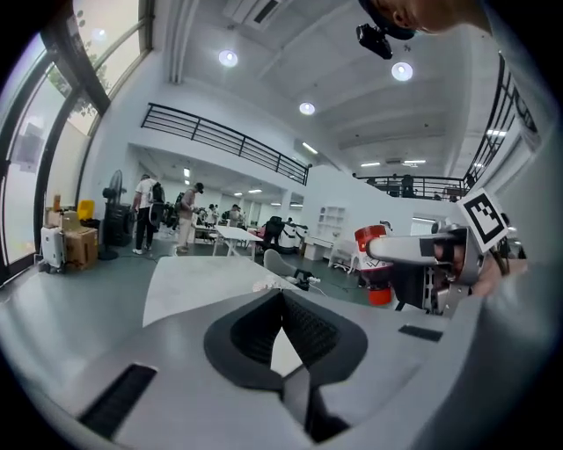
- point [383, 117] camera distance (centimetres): 366.9
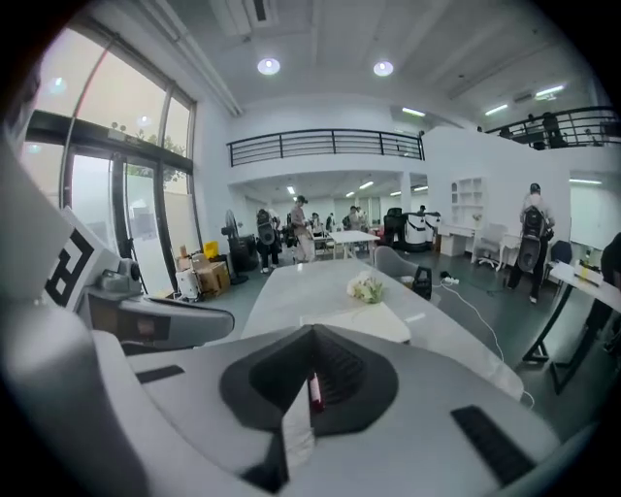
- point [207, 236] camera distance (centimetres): 289.2
